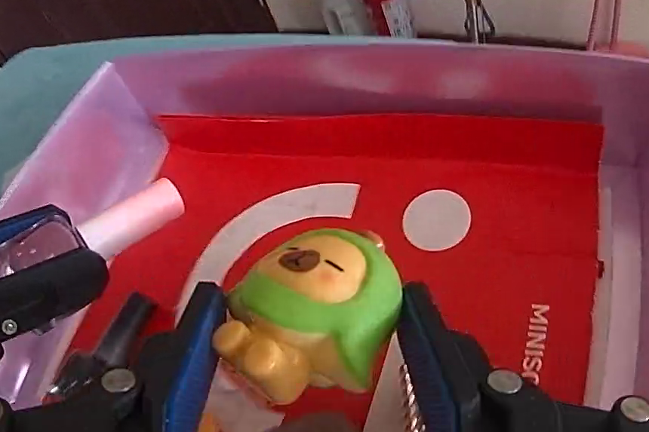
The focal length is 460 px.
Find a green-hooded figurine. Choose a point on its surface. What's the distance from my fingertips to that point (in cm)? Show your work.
Where the fingertips would meet: at (313, 303), depth ≈ 12.9 cm
Green-hooded figurine: at (314, 311), depth ≈ 9.7 cm
Ahead = object depth - fingertip depth = 9.7 - 12.9 = -3.2 cm
Right of the fingertips ≈ 0.0 cm
Down from the fingertips ≈ -0.7 cm
Total distance = sqrt(ahead^2 + right^2 + down^2) = sqrt((-3.2)^2 + 0.0^2 + (-0.7)^2) = 3.3 cm
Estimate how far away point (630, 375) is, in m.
0.136
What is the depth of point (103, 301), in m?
0.239
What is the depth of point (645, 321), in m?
0.141
